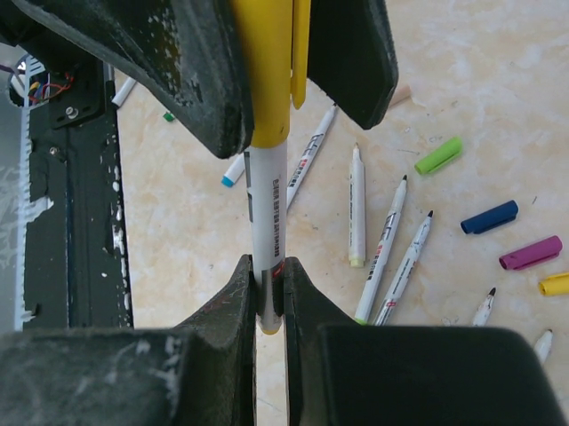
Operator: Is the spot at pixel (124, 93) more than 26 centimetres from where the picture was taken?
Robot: yes
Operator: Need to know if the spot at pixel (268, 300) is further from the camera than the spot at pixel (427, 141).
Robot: no
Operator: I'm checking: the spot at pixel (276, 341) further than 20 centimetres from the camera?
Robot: no
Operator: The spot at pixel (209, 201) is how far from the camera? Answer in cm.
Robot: I'd say 34.1 centimetres.
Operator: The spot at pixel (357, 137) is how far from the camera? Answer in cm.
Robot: It's roughly 32.3 centimetres from the lens.
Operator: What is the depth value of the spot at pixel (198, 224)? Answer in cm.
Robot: About 33.7 centimetres.
